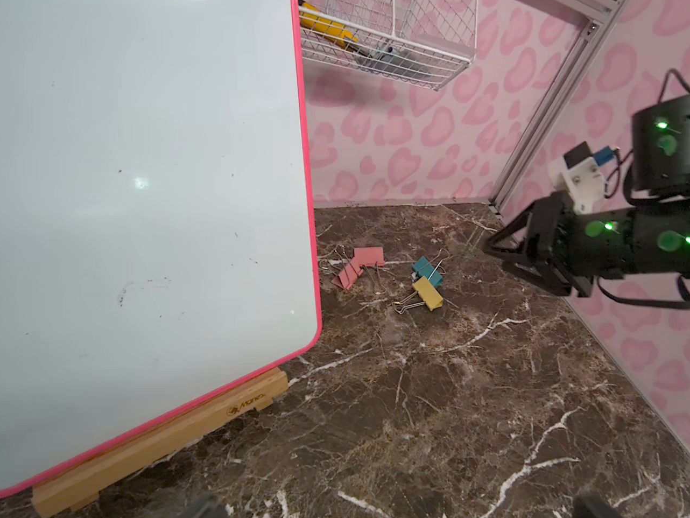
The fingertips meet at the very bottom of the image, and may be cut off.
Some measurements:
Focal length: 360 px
What side-to-side motion aligns the claw with the bare wooden stand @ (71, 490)? Measure in meters.
0.233 m to the left.
Advance the TCP 0.05 m along its approach direction: would it remain short of the bare wooden stand? Answer yes or no.
Yes.
